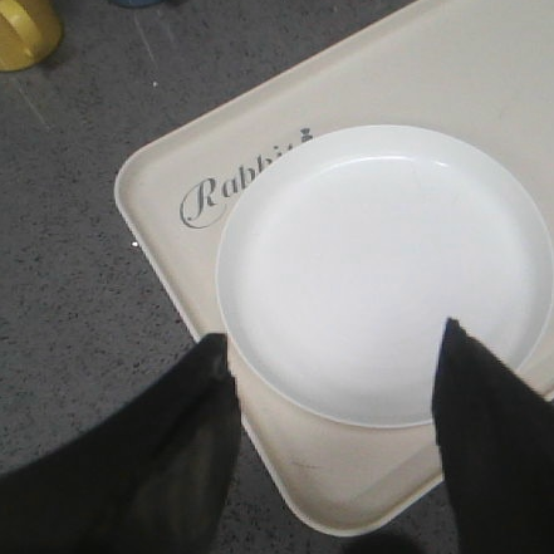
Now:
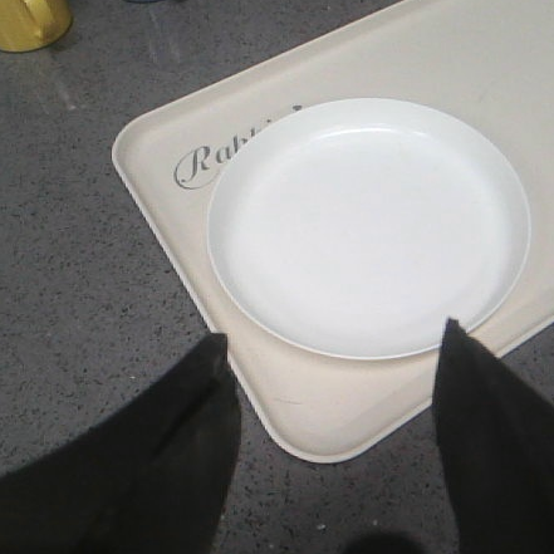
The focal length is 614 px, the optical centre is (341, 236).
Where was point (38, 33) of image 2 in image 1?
[27, 52]
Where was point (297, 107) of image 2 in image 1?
[305, 131]
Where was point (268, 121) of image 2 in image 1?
[275, 148]
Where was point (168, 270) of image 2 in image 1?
[178, 320]
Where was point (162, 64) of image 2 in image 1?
[161, 81]
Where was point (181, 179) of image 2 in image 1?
[187, 216]
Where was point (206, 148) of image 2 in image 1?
[212, 181]
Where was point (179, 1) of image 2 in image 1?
[174, 5]
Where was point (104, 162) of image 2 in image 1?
[107, 198]
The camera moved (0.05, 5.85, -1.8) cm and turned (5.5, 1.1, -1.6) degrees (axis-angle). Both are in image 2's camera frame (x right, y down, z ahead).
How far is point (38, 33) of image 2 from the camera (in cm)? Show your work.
Match in image 1: (27, 52)
Lens distortion: small
Without the rotation = (27, 52) rotated by (-5.5, -1.1, 1.6) degrees = (24, 105)
Parallax in y = 105 − 33 = 72 px
Pixels from centre = 105 − 236 = -131 px
Depth = (focal length × move down − pixels from centre × move ahead) / parallax = (614 × 5.85 − (-131) × (-1.8)) / 72 = (3591.9 − 235.8) / 72 = 3356.1 / 72 = 46.6 cm
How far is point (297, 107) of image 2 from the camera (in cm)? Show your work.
Match in image 1: (305, 131)
Lens distortion: small
Without the rotation = (305, 131) rotated by (-5.5, -1.1, 1.6) degrees = (296, 190)
Parallax in y = 190 − 107 = 83 px
Pixels from centre = 190 − 236 = -46 px
Depth = (focal length × move down − pixels from centre × move ahead) / parallax = (614 × 5.85 − (-46) × (-1.8)) / 83 = (3591.9 − 82.8) / 83 = 3509.1 / 83 = 42.3 cm
